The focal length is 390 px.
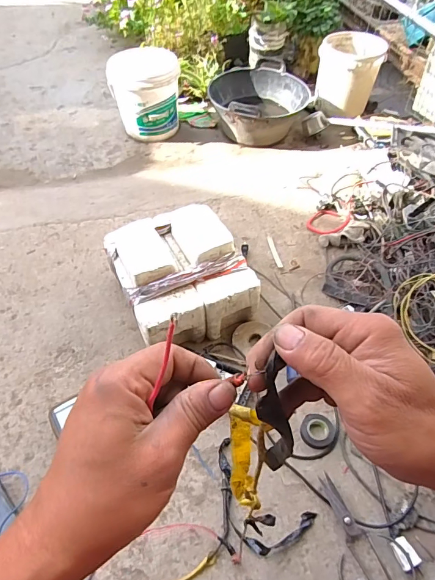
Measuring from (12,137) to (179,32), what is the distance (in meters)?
0.750

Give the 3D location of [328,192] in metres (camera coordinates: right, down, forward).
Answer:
(0.323, -0.284, 1.129)

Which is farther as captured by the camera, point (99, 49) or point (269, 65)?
point (99, 49)

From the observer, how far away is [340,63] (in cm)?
141.4

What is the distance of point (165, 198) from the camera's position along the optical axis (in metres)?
1.162

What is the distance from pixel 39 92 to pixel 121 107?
0.497 m

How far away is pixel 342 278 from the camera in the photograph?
0.914 m

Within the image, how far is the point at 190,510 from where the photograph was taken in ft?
2.094

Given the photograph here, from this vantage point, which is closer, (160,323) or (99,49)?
(160,323)

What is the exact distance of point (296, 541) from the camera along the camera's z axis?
0.613 meters

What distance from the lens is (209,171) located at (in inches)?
49.65

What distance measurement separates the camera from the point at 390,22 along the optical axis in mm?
1556

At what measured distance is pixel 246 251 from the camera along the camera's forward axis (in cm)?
101.4

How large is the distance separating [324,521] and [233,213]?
0.776 metres

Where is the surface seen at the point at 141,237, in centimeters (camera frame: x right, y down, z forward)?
(-16.1, -11.1, 82.1)

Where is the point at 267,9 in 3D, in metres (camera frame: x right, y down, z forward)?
(0.190, -1.057, 1.459)

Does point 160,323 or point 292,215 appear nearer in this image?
point 160,323

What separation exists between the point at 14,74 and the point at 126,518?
6.466ft

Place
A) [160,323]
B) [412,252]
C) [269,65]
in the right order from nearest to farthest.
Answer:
1. [160,323]
2. [412,252]
3. [269,65]

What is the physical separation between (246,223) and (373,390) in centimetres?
91.6

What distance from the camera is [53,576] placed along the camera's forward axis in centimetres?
17.1

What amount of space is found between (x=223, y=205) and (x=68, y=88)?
98.2 cm

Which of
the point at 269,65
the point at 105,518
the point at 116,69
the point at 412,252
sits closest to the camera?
the point at 105,518
